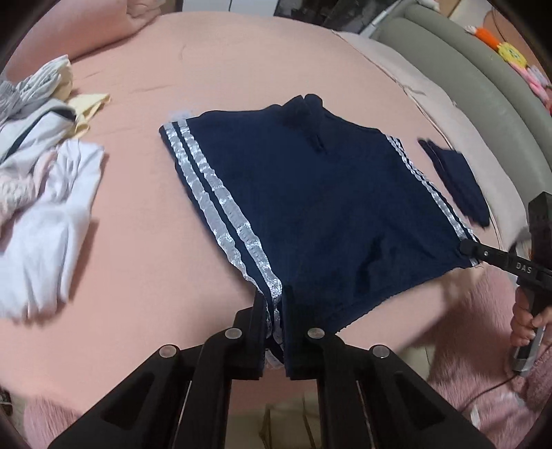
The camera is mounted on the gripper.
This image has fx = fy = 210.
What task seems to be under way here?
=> Folding laundry
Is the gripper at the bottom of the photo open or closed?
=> Closed, pinching fabric
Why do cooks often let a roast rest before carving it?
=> Resting helps the meat hold on to its juices when it is cut.
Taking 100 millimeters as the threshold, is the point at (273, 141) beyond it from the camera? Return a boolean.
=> True
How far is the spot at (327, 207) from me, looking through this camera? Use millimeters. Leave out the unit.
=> 204
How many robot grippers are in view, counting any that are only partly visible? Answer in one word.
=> Two
